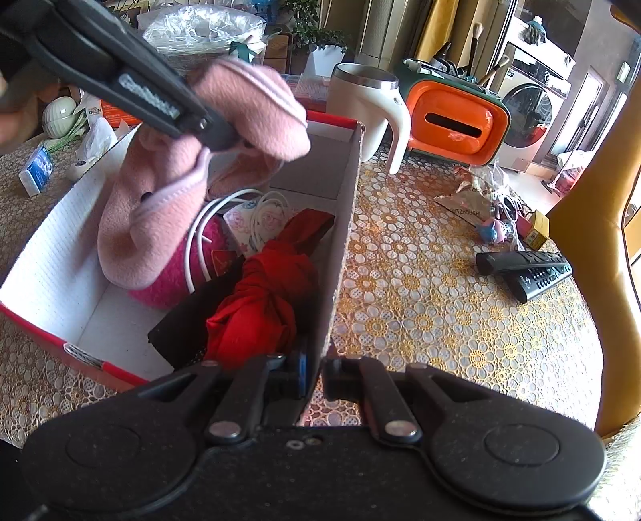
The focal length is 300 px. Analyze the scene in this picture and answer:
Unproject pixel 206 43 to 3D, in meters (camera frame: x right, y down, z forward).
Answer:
(-0.159, -0.338, 0.317)

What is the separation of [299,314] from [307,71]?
1662 mm

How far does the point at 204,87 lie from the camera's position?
133 mm

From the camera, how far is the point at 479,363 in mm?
251

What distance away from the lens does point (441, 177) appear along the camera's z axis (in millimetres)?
429

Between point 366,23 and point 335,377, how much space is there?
70.66 inches

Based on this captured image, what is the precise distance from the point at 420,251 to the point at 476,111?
26.2 cm

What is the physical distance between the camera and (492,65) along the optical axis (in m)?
1.03

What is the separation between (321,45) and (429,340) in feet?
5.34

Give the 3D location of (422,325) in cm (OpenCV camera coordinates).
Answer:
(10.2, 4.9, 27.0)

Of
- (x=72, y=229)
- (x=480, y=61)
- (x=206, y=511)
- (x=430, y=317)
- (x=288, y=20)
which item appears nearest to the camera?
(x=206, y=511)

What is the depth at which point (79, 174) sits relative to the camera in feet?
1.02

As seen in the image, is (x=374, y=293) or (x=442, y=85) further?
(x=442, y=85)

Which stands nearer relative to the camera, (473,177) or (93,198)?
(93,198)

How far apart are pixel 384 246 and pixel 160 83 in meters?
0.28

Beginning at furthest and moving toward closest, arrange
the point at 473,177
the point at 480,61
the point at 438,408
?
1. the point at 480,61
2. the point at 473,177
3. the point at 438,408

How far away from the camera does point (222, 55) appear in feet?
1.14

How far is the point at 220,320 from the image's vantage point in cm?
14.4

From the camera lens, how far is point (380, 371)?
0.09m

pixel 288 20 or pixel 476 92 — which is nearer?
pixel 476 92

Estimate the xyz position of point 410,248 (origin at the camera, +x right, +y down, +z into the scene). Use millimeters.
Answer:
(107, -30, 328)

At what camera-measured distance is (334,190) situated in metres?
0.34

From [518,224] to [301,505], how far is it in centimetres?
46.8
